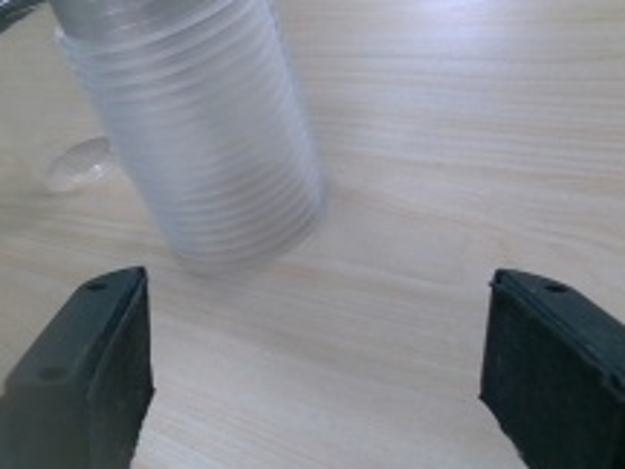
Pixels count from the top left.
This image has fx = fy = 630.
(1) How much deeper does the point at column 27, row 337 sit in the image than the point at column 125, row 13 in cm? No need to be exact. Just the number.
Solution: 6
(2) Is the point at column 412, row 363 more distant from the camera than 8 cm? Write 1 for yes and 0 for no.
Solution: 1
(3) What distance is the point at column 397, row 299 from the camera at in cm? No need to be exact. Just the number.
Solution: 21
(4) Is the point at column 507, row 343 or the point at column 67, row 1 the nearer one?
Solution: point at column 507, row 343
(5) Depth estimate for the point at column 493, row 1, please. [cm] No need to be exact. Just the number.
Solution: 34
